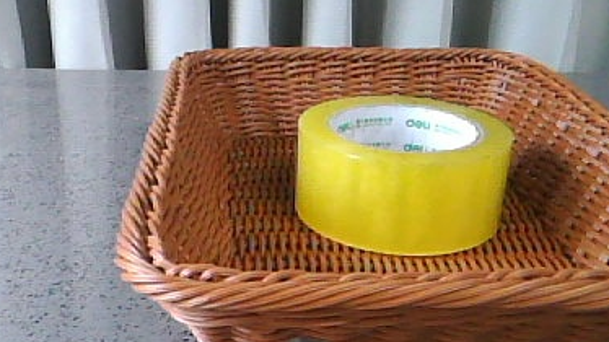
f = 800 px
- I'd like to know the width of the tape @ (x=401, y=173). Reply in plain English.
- The width across the tape @ (x=401, y=173) works out to 10.5 cm.
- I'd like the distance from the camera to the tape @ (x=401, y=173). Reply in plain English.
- Looking through the camera, the tape @ (x=401, y=173) is about 37.4 cm away.
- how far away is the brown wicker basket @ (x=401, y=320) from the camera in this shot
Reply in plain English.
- Relative to the camera, the brown wicker basket @ (x=401, y=320) sits at a depth of 26.4 cm.
